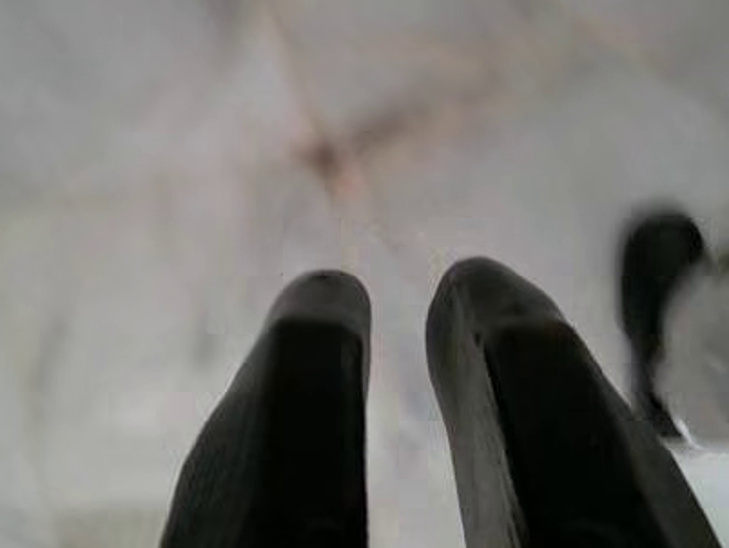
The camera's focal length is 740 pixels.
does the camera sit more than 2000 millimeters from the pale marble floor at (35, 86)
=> No
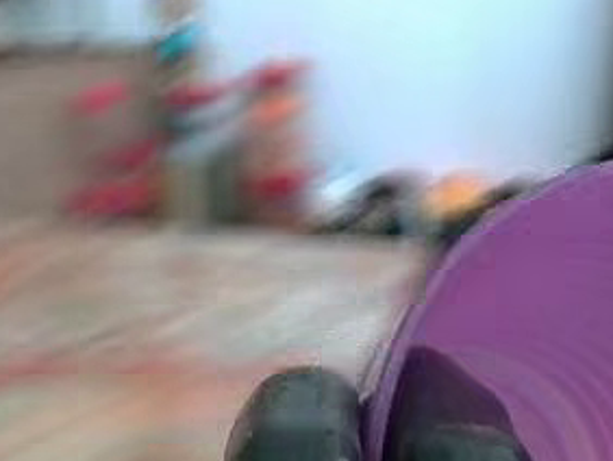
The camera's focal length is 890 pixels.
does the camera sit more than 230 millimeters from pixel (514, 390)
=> No
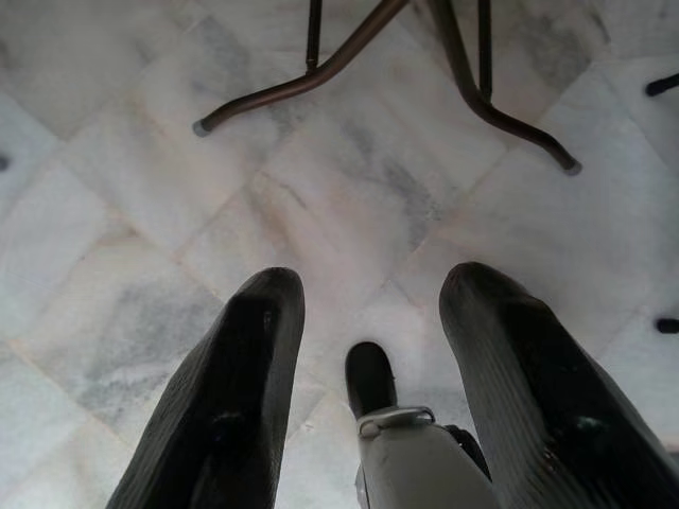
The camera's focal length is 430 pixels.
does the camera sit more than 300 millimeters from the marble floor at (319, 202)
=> Yes
